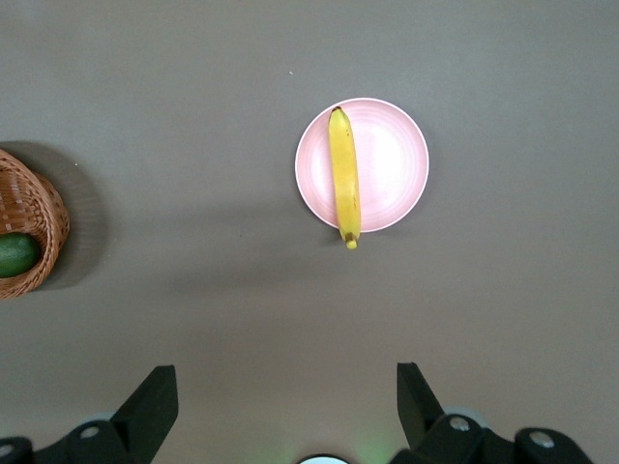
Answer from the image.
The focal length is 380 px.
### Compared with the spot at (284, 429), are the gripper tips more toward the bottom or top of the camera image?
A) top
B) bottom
A) top

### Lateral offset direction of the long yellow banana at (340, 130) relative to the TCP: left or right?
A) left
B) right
B) right

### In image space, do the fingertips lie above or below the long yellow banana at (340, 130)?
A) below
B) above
A) below

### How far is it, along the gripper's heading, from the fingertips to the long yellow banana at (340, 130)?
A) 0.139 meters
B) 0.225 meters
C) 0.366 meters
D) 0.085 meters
C) 0.366 meters

